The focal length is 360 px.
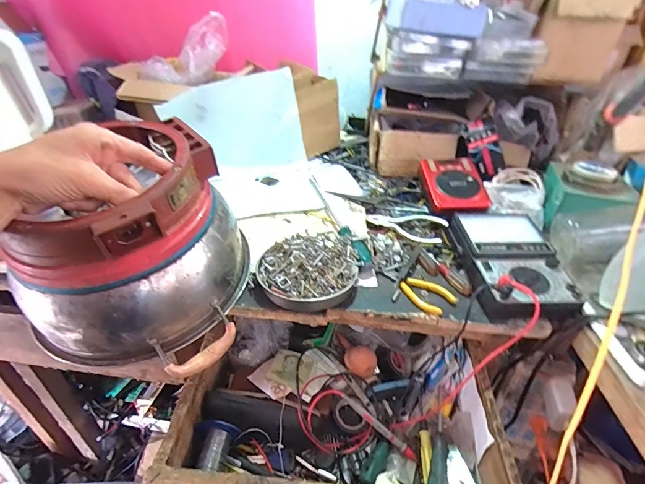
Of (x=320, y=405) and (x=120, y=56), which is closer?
(x=320, y=405)

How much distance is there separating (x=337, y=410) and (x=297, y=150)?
49.3cm

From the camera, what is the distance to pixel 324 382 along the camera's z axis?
52.2cm

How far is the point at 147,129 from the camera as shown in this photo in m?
0.43

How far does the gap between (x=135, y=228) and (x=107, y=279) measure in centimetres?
6.2

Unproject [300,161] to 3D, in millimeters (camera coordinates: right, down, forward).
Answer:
(-47, -170, 765)

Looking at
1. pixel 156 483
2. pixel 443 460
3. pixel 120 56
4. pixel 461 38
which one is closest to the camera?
pixel 156 483

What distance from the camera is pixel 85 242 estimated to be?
318 millimetres

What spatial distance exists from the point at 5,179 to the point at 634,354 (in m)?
0.62

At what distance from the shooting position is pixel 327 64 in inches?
36.44

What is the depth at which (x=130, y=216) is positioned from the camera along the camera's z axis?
0.32 metres

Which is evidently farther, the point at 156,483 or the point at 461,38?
the point at 461,38

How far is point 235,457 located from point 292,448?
77 mm

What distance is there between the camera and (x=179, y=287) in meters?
0.40

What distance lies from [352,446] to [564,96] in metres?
0.72

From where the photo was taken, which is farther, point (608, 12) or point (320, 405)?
point (608, 12)

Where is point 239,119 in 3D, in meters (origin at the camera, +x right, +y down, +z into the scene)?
(-0.156, -0.228, 0.664)

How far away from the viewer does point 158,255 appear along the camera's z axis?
1.181ft

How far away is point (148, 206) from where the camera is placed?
32.8 centimetres

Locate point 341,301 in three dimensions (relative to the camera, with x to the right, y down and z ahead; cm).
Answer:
(2.4, 7.8, 47.2)

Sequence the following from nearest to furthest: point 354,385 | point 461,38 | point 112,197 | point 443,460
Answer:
point 112,197
point 443,460
point 354,385
point 461,38

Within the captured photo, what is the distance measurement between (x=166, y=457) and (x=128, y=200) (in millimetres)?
287

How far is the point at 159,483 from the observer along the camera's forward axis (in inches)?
14.58
